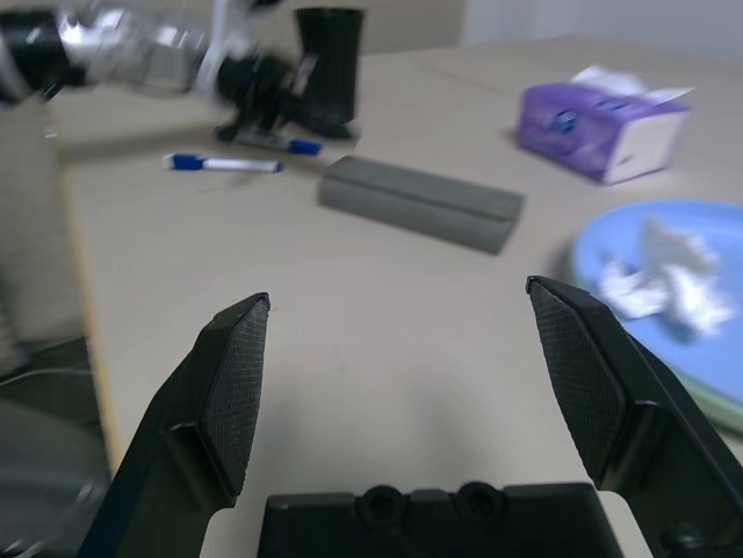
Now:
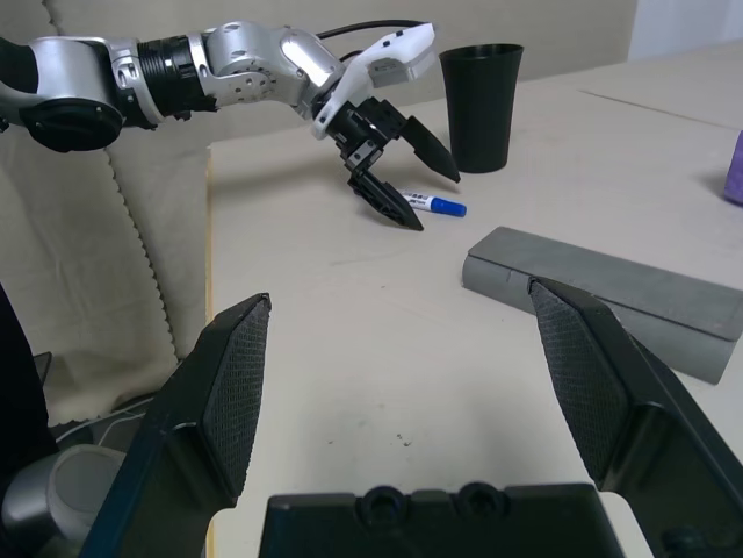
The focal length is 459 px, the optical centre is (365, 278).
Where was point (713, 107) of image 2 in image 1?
[516, 84]
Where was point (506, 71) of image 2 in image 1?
[351, 30]
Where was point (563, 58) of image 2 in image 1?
[407, 39]
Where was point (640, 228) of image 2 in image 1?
[457, 163]
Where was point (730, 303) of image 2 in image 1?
[507, 200]
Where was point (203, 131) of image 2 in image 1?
hidden
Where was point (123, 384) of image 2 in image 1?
out of view
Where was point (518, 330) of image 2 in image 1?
[363, 230]
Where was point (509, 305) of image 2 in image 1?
[356, 214]
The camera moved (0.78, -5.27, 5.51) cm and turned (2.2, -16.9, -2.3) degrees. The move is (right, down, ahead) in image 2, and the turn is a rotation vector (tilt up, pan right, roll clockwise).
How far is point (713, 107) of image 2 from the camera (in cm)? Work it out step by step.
Match in image 1: (516, 84)
Lens distortion: small
Corrected for the turn = (516, 84) rotated by (-2.2, 16.9, 2.3) degrees = (692, 85)
Parallax in y = 85 - 107 = -22 px
Pixels from centre = 85 - 278 = -193 px
Depth = (focal length * move down - pixels from centre * move ahead) / parallax = (459 * (-5.27) - (-193) * 5.51) / (-22) = (-2418.93 - (-1063.43)) / (-22) = -1355.5 / (-22) = 61.6 cm
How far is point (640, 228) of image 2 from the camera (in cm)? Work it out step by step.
Match in image 1: (457, 163)
Lens distortion: small
Corrected for the turn = (457, 163) rotated by (-2.2, 16.9, 2.3) degrees = (615, 177)
Parallax in y = 177 - 228 = -51 px
Pixels from centre = 177 - 278 = -101 px
Depth = (focal length * move down - pixels from centre * move ahead) / parallax = (459 * (-5.27) - (-101) * 5.51) / (-51) = (-2418.93 - (-556.51)) / (-51) = -1862.42 / (-51) = 36.5 cm
